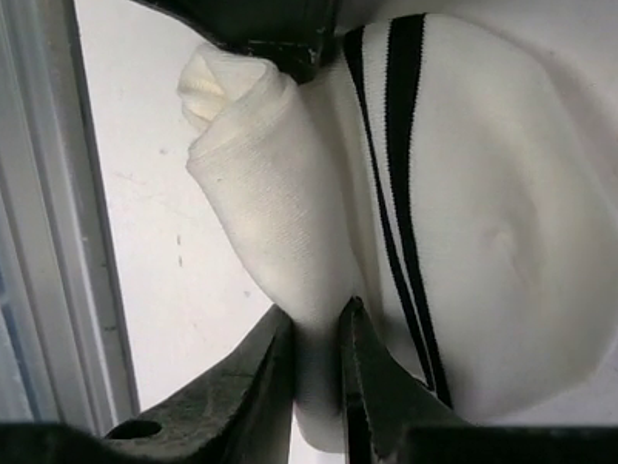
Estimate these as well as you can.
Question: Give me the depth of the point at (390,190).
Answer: It's 12.0 cm away.

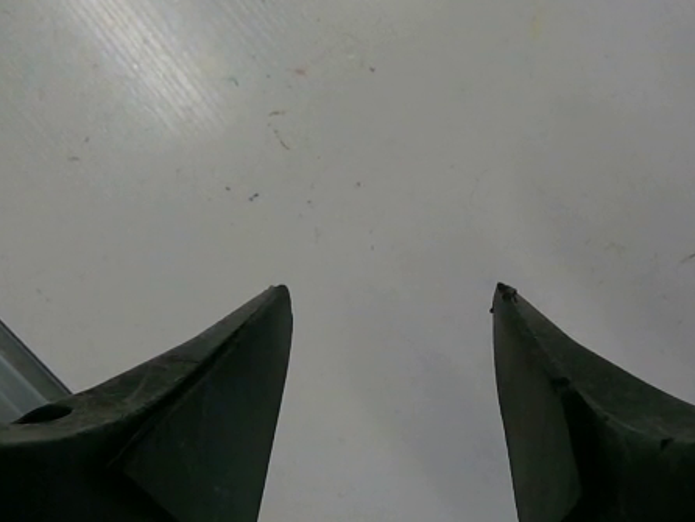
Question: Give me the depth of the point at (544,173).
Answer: It's 35.5 cm away.

